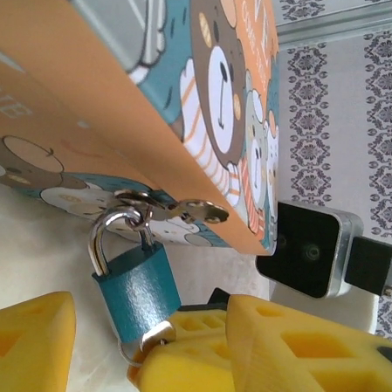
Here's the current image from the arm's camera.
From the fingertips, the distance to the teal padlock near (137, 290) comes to 16 mm.
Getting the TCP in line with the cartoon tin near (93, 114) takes 10 mm to the left and 58 mm up.
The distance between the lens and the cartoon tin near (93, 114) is 57 mm.
